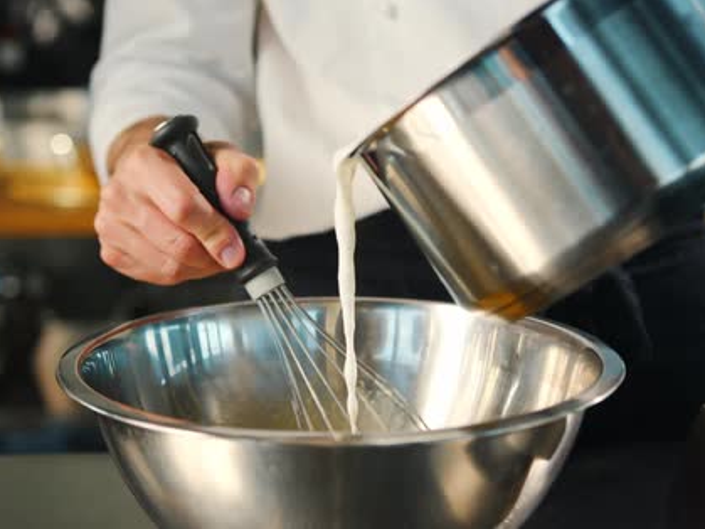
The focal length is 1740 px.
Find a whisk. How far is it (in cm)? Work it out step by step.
Location: (291, 320)
Opposite edges: (164, 122), (369, 428)
Span in the image = √((369 − 164)² + (428 − 122)²) = 368 px
Real span ≈ 26.5 cm
Depth = focal length × real span / span in the image = 1740 × 26.5 / 368 = 125.3 cm
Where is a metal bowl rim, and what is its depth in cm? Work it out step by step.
Location: (340, 438)
Opposite edges: (63, 388), (613, 388)
Span in the image = 613 − 63 = 550 px
Real span ≈ 33.0 cm
Depth = focal length × real span / span in the image = 1740 × 33.0 / 550 = 104.4 cm
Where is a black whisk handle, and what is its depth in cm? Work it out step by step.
Location: (204, 181)
Opposite edges: (167, 120), (263, 272)
Span in the image = √((263 − 167)² + (272 − 120)²) = 180 px
Real span ≈ 12.2 cm
Depth = focal length × real span / span in the image = 1740 × 12.2 / 180 = 117.9 cm
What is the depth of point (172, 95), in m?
1.508
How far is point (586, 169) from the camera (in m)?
1.000
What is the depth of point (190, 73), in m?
1.543
